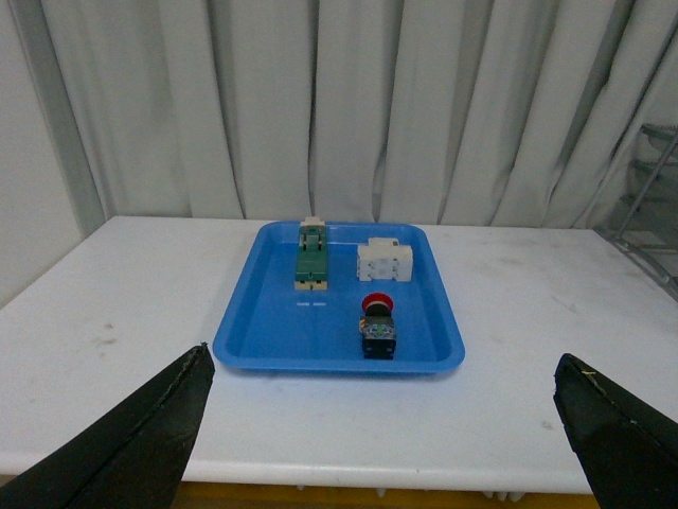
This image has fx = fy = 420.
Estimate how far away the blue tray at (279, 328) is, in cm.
50.6
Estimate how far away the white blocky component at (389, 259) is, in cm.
57.6
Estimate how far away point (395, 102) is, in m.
0.617
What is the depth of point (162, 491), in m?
0.080
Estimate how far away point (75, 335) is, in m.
0.491
